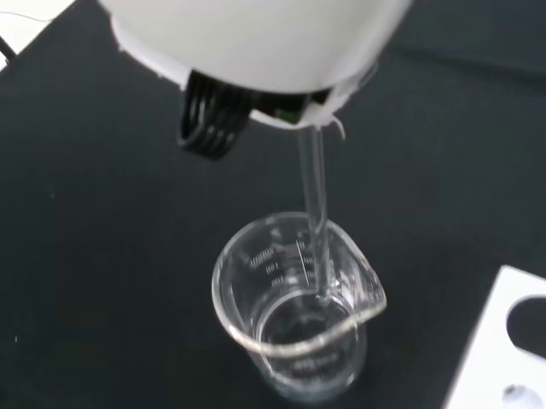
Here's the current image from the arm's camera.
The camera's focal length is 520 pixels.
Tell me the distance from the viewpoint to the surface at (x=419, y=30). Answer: 44.0 cm.
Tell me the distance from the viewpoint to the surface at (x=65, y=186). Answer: 40.8 cm.
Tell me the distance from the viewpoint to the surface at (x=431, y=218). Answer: 34.0 cm.
